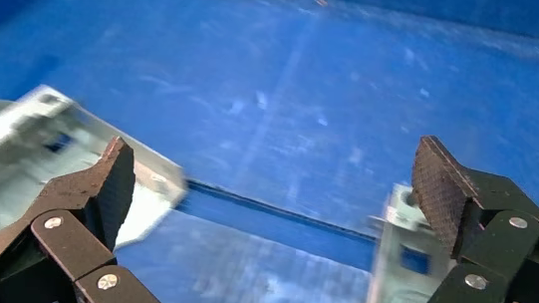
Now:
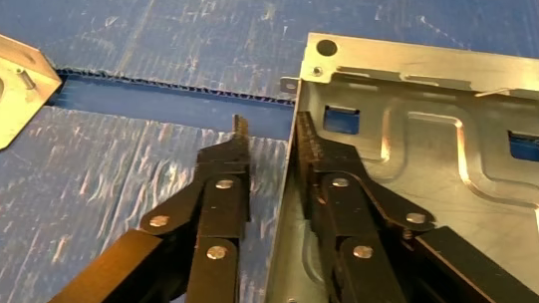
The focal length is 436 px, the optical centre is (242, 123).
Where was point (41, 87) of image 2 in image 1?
[170, 193]
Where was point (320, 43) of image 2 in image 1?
[403, 194]
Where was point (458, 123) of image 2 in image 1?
hidden
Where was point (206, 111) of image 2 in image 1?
[300, 234]
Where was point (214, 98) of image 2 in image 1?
[307, 223]
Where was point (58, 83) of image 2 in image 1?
[185, 192]
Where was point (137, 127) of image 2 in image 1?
[244, 239]
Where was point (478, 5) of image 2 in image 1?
[535, 174]
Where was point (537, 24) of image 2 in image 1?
out of view
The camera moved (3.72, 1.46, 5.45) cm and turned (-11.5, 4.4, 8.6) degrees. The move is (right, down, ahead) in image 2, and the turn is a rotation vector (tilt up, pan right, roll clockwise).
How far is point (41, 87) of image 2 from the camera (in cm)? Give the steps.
Match in image 1: (170, 193)
Lens distortion: small
With the camera's turn undone = (170, 193) rotated by (11.5, -4.4, -8.6) degrees = (141, 118)
Shift in x = 141 - 41 = 100 px
Pixels from centre = 141 - 242 = -101 px
Depth = (focal length * move right - pixels from centre * move ahead) / shift = (436 * 3.72 - (-101) * 5.45) / 100 = (1621.92 - (-550.45)) / 100 = 2172.37 / 100 = 21.7 cm
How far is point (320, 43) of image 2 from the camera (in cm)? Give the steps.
Match in image 1: (403, 194)
Lens distortion: small
With the camera's turn undone = (403, 194) rotated by (11.5, -4.4, -8.6) degrees = (367, 84)
Shift in x = 367 - 320 = 47 px
Pixels from centre = 367 - 242 = 125 px
Depth = (focal length * move right - pixels from centre * move ahead) / shift = (436 * 3.72 - 125 * 5.45) / 47 = (1621.92 - 681.25) / 47 = 940.67 / 47 = 20.0 cm
